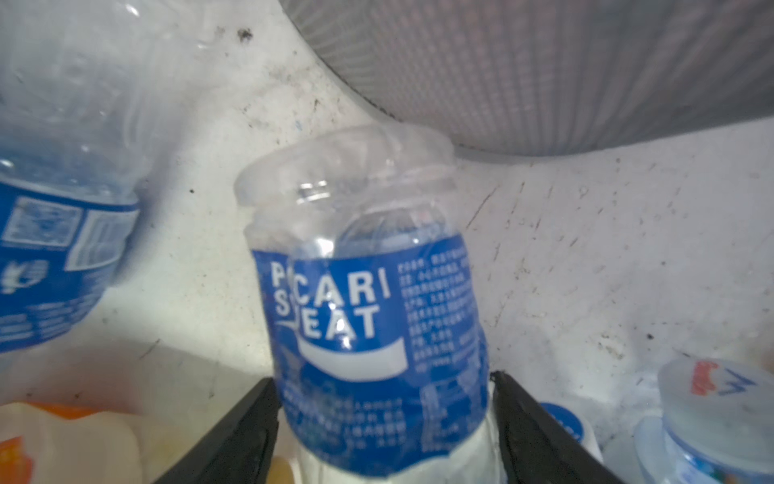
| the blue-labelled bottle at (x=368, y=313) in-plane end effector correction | left by 0 cm; up by 5 cm |
